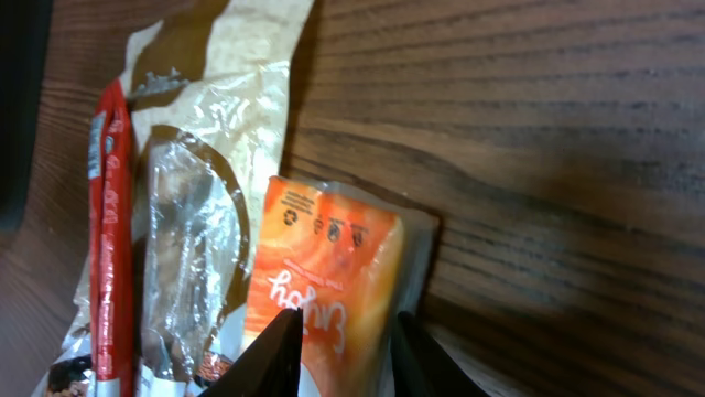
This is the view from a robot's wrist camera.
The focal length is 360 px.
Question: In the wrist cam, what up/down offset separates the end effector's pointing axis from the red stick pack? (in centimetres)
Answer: 3.2 cm up

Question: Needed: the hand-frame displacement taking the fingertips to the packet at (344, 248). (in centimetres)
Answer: 0.1 cm to the left, 1.9 cm up and 0.8 cm forward

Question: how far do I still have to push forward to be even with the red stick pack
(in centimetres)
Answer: About 8.1 cm

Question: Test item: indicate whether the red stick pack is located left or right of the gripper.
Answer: Left

